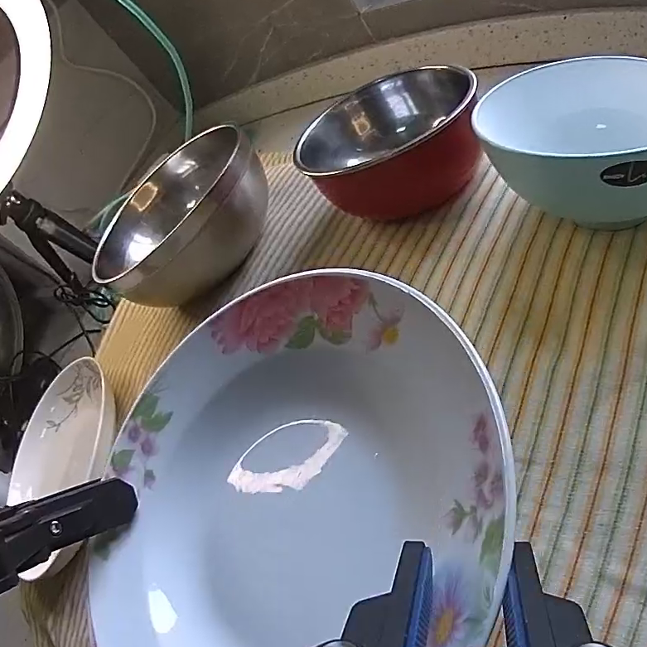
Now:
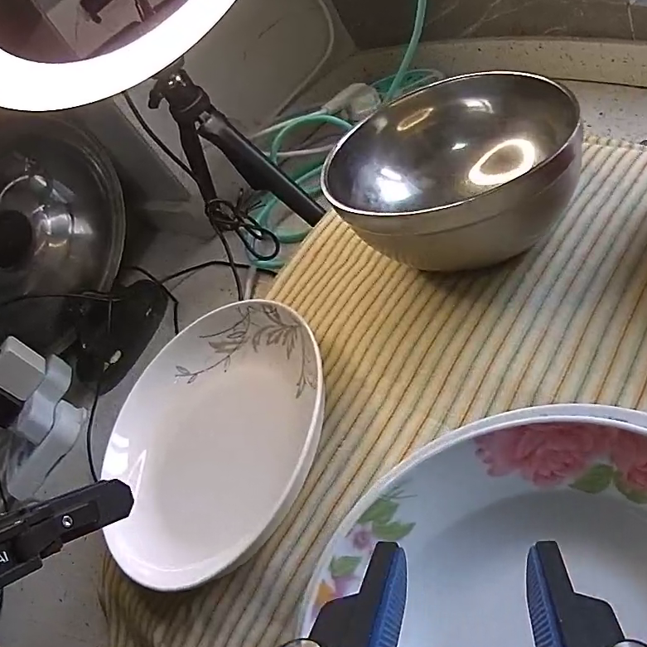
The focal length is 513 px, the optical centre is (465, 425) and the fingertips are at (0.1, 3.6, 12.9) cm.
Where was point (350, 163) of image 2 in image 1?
[113, 242]
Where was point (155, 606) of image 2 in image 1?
[48, 601]
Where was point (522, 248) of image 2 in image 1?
[234, 266]
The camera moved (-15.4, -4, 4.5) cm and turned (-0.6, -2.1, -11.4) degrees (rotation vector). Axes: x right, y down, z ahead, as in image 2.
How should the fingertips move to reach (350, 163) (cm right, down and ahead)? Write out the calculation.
Same point in image 1: (113, 242)
Lens distortion: too large to triangulate
Depth ≈ 27.2 cm
Right of the camera ≈ -6.9 cm
Down from the camera ≈ -15.6 cm
From the fingertips = (right, down, depth) - fingertips = (-6.9, -15.6, 27.2) - (0.1, 3.6, 12.9) = (-7.0, -19.2, 14.3) cm
Would the fingertips close on that exact spot? no
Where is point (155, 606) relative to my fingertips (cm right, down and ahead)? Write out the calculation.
Same point in image 1: (48, 601)
Lens distortion: too large to triangulate
Depth ≈ 25.2 cm
Right of the camera ≈ -18.6 cm
Down from the camera ≈ 10.9 cm
From the fingertips = (right, down, depth) - fingertips = (-18.6, 10.9, 25.2) - (0.1, 3.6, 12.9) = (-18.7, 7.3, 12.3) cm
Would the fingertips close on that exact spot? no
